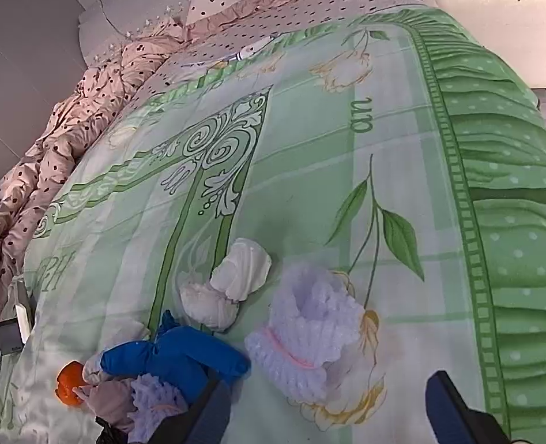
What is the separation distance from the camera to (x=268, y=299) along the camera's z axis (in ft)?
0.897

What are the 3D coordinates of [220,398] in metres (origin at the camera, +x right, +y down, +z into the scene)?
(-0.018, 0.055, 0.103)

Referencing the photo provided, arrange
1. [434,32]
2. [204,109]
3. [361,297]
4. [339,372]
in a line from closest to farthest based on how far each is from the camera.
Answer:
1. [339,372]
2. [361,297]
3. [434,32]
4. [204,109]

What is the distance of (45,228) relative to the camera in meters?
0.759

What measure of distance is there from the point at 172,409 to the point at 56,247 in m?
0.578

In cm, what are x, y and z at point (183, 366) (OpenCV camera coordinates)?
(-7.3, 11.0, 25.7)

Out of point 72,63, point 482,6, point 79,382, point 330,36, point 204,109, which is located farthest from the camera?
point 72,63

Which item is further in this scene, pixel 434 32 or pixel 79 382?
pixel 434 32

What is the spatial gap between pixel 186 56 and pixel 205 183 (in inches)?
43.05

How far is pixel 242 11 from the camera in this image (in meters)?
1.311

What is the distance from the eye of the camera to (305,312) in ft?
0.570

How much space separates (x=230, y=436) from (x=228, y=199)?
0.250 m

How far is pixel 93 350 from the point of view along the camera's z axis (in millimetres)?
379

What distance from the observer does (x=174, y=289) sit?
0.357 m

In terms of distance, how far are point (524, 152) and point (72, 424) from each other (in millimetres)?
549

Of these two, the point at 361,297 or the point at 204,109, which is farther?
the point at 204,109

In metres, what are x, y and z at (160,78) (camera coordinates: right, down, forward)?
(-0.448, -0.570, 1.264)

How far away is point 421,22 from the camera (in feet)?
1.442

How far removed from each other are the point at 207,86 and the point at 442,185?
0.605 meters

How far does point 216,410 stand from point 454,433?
0.072m

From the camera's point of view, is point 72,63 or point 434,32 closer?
point 434,32

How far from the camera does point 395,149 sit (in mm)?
291

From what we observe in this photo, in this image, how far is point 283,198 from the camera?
0.336 m
